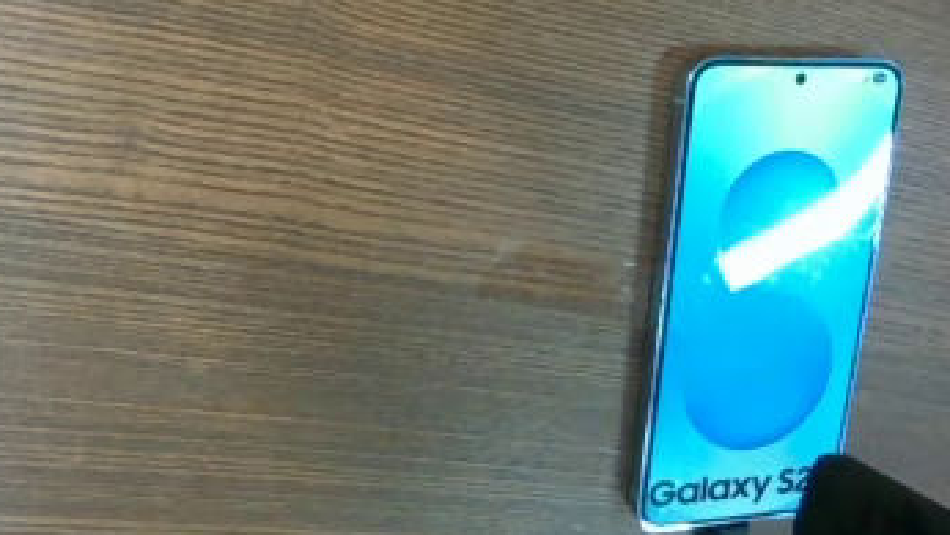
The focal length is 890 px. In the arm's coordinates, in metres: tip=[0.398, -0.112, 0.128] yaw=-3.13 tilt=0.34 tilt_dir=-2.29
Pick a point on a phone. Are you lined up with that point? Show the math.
Phone: pixel (792, 116)
Spot straight below the gripper: (250, 205)
Error right in the picture ~ 0.151 m
Error up in the picture ~ 0.021 m
Picture right, in the arm's axes = (cos(yaw), sin(yaw)) = (cos(-3.13), sin(-3.13)) = (-1.000, -0.012)
Picture up, in the arm's axes = (-sin(yaw), cos(yaw)) = (0.012, -1.000)
Move = error right * picture right + error up * picture up = 0.151 * (-1.000, -0.012) + 0.021 * (0.012, -1.000) = (-0.151, -0.023) m
Target = tip + move = (0.398, -0.112) + (-0.151, -0.023) = (0.247, -0.135) m
Distance to move = sqrt((-0.151)**2 + (-0.023)**2) = 0.153 m
Lined up (within 0.02 m)? 0.153 >= 0.02, so no
